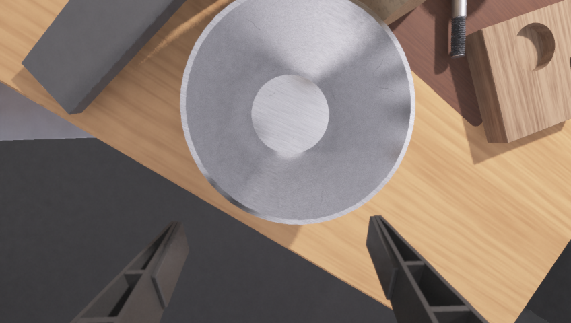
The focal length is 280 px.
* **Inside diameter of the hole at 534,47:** 4.3 cm
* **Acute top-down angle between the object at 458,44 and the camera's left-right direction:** 87 degrees
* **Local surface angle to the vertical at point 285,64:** 36 degrees
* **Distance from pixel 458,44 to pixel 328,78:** 12.7 cm
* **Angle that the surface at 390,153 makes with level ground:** 60 degrees
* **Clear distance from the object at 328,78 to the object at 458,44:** 9.6 cm
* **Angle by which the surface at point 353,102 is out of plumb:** 35 degrees
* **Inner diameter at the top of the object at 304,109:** 15.6 cm
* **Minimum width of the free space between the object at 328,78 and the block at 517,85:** 11.3 cm
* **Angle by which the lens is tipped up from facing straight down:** 9 degrees
